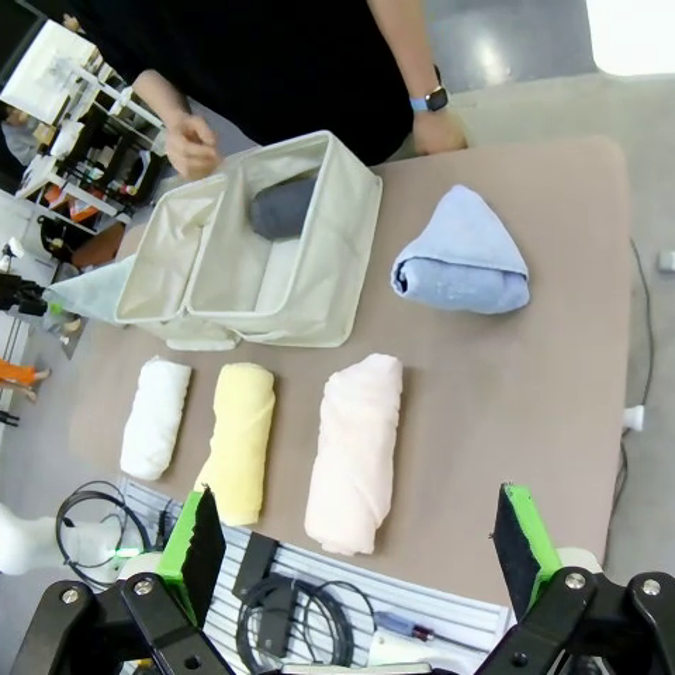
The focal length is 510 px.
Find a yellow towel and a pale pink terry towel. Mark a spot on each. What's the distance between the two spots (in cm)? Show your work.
Yellow towel: pixel (232, 471), depth ≈ 68.3 cm
Pale pink terry towel: pixel (349, 505), depth ≈ 56.6 cm
Offset across the image ≈ 16.6 cm
Depth offset = 68.3 - 56.6 = 11.7 cm
Distance = √(offset across the image² + depth offset²) = √(16.6² + 11.7²) = 20.3 cm
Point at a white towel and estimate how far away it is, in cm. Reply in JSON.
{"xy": [152, 428], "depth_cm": 81.7}
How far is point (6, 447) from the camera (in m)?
3.643
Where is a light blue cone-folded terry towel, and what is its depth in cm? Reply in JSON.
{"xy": [464, 263], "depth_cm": 51.0}
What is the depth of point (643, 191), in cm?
143.0
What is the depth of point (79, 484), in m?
2.719
